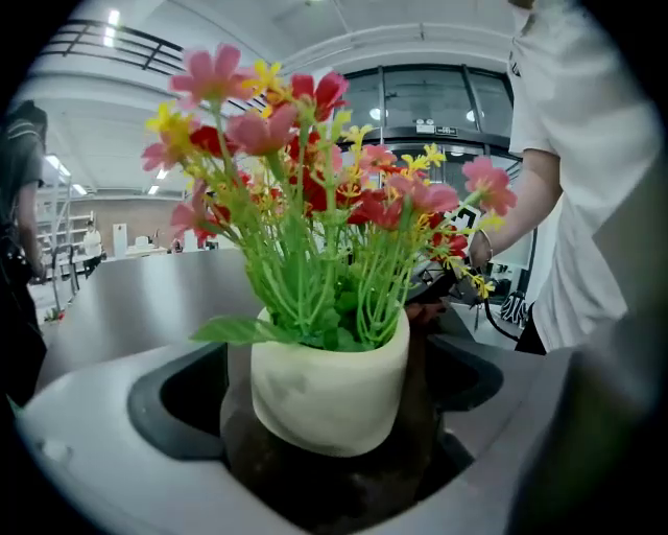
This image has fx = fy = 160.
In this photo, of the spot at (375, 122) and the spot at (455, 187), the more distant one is the spot at (375, 122).
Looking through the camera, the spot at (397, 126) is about 2.09m away.
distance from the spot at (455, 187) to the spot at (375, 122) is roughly 1.80m
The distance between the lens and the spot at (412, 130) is 1.90m.
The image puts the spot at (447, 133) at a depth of 1.68m.
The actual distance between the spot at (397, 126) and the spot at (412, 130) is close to 0.34m.
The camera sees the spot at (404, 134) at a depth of 1.97m.
